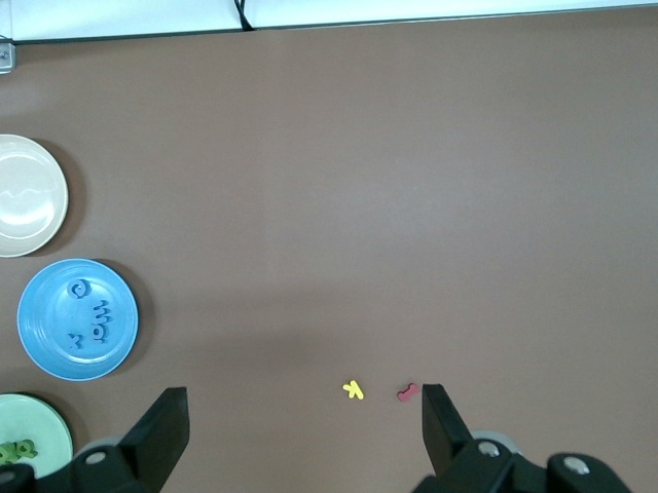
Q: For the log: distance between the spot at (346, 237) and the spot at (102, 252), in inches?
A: 16.0 in
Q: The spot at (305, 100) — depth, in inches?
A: 25.1 in
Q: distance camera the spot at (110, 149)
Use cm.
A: 65.1 cm
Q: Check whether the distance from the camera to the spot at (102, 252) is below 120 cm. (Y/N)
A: Y
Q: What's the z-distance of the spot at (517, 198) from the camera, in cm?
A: 62.7 cm
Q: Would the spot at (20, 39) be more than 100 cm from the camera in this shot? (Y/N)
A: N
